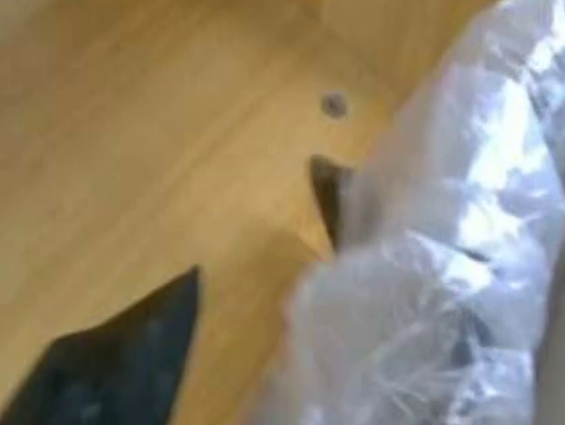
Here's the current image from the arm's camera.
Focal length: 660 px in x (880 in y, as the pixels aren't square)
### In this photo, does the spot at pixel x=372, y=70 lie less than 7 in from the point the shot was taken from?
No

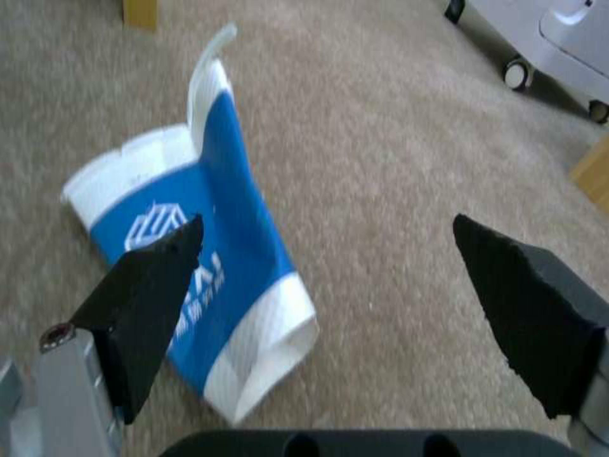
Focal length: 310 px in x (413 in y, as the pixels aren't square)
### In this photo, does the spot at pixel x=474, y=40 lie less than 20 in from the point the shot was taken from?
No

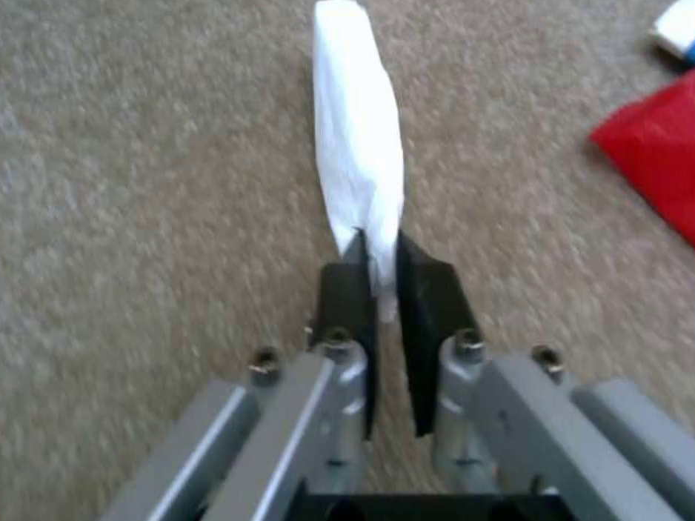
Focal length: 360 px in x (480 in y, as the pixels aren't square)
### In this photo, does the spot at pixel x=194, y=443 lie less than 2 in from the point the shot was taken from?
No

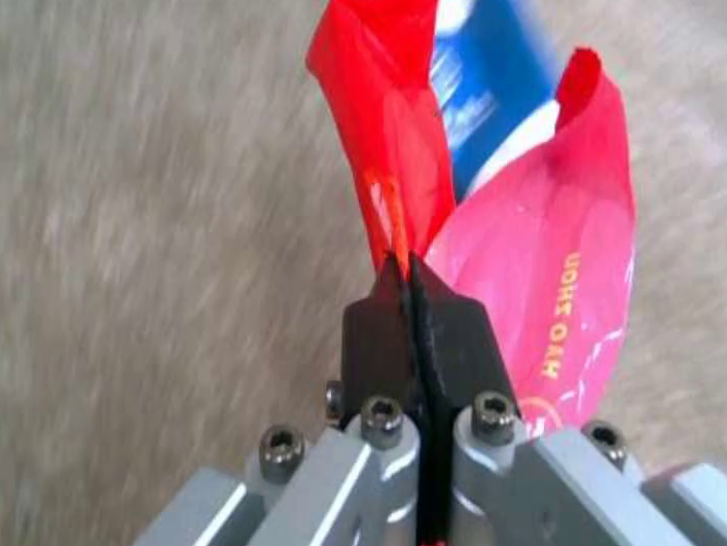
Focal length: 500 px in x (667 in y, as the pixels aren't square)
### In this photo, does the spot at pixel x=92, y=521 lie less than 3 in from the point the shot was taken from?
No

